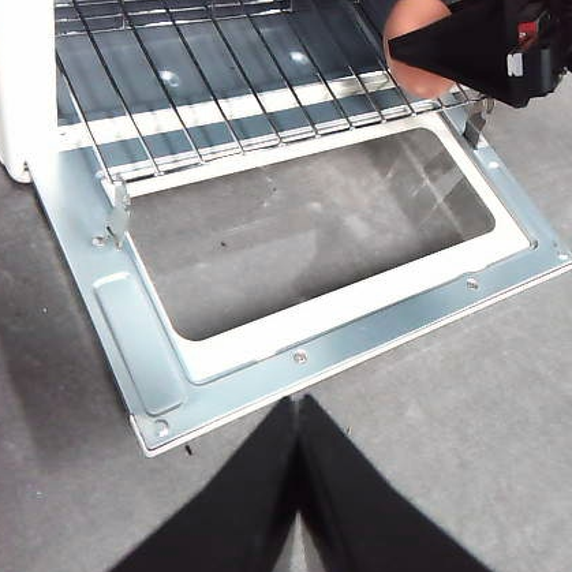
**Question:** How far is it from the fingertips to the egg at (417, 12)?
**Answer:** About 296 mm straight-line.

